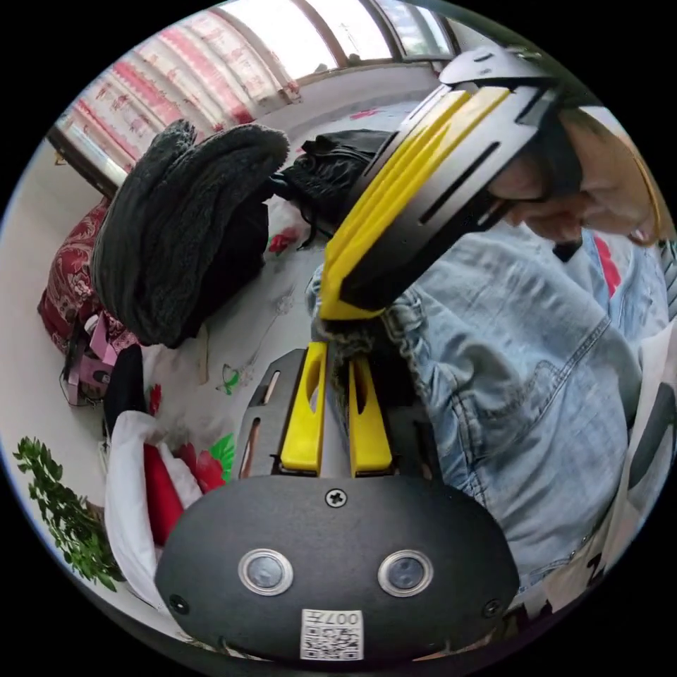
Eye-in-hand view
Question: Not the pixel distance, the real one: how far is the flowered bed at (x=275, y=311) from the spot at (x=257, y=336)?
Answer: 0.040 m

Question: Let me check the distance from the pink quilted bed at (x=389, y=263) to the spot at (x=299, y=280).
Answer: not found

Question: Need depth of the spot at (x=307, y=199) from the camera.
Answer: 0.239 m

